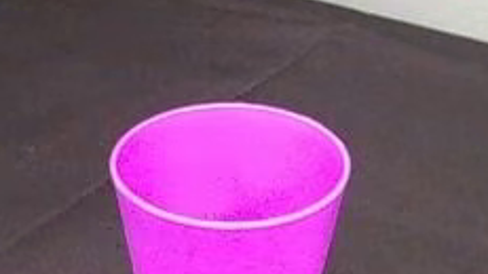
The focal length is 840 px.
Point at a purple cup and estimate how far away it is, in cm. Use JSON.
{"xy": [229, 188], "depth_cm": 26.1}
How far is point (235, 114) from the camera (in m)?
0.247
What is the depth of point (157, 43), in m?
0.489
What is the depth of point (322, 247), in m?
0.216
